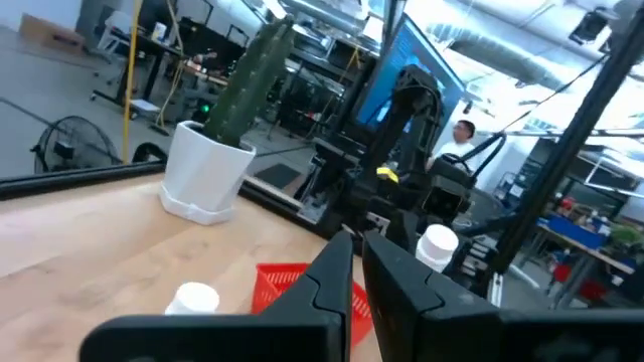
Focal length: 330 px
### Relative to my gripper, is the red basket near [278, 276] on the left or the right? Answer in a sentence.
Aligning the TCP with the red basket near [278, 276] requires a shift to the left.

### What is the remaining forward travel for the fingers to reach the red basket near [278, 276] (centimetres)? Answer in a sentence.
Ignoring sideways offset, the red basket near [278, 276] is ahead of the fingertips along the approach axis by 25.7 centimetres.

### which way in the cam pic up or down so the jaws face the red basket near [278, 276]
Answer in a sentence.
In the gripper's camera frame, the direction toward the red basket near [278, 276] is down.

